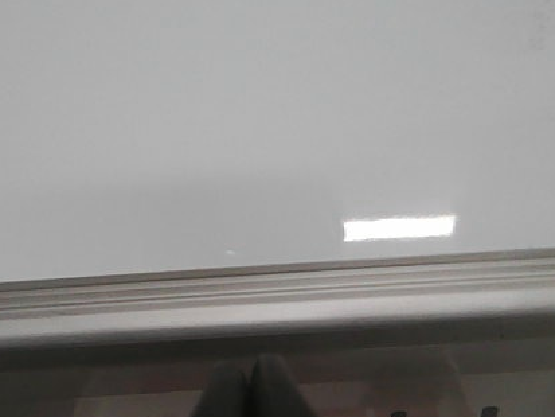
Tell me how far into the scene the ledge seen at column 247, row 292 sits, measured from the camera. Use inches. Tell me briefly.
Along the camera's viewing axis, the ledge seen at column 247, row 292 is 8 in out.
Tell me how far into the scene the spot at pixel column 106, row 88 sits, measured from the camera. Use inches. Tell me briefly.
Along the camera's viewing axis, the spot at pixel column 106, row 88 is 8 in out.
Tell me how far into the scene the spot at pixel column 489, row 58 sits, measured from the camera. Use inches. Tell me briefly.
Along the camera's viewing axis, the spot at pixel column 489, row 58 is 8 in out.
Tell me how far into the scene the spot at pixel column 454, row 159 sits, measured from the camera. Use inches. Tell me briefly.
Along the camera's viewing axis, the spot at pixel column 454, row 159 is 8 in out.
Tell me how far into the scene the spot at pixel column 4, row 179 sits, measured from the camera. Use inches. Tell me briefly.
Along the camera's viewing axis, the spot at pixel column 4, row 179 is 8 in out.
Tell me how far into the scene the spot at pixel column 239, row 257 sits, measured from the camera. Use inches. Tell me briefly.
Along the camera's viewing axis, the spot at pixel column 239, row 257 is 8 in out.
